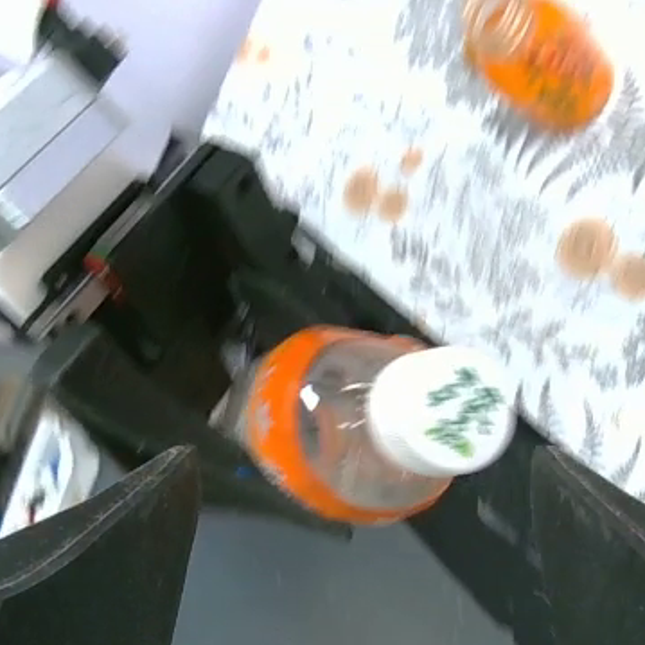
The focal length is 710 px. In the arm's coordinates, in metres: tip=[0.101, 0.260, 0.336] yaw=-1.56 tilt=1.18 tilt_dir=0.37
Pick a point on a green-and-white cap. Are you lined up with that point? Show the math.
Green-and-white cap: at (439, 403)
Spot straight below the gripper: (404, 467)
Error right in the image ≈ 0.012 m
Error up in the image ≈ 0.013 m
Image right, in the arm's axes = (cos(yaw), sin(yaw)) = (cos(-1.56), sin(-1.56)) = (0.011, -1.000)
Image up, in the arm's axes = (-sin(yaw), cos(yaw)) = (1.000, 0.011)
Move = error right × image right + error up × image up = 0.012 × (0.011, -1.000) + 0.013 × (1.000, 0.011) = (0.013, -0.012) m
Goal = tip + move = (0.101, 0.260) + (0.013, -0.012) = (0.114, 0.248) m
Distance to move = √(0.013² + (-0.012)²) = 0.018 m
Lined up (within 0.02 m)? 0.018 < 0.02, so yes
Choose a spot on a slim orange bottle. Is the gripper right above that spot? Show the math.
Slim orange bottle: at (532, 47)
Spot straight below the gripper: (404, 467)
Error right in the image ≈ -0.070 m (as if seen from straight overhead; perspective puts the point's pixel right of the landing spot)
Error up in the image ≈ 0.248 m
Image right, in the arm's axes = (cos(yaw), sin(yaw)) = (cos(-1.56), sin(-1.56)) = (0.011, -1.000)
Image up, in the arm's axes = (-sin(yaw), cos(yaw)) = (1.000, 0.011)
Move = error right × image right + error up × image up = -0.070 × (0.011, -1.000) + 0.248 × (1.000, 0.011) = (0.247, 0.073) m
Goal = tip + move = (0.101, 0.260) + (0.247, 0.073) = (0.348, 0.333) m
Distance to move = √(0.247² + 0.073²) = 0.258 m
Lined up (within 0.02 m)? 0.258 ≥ 0.02, so no
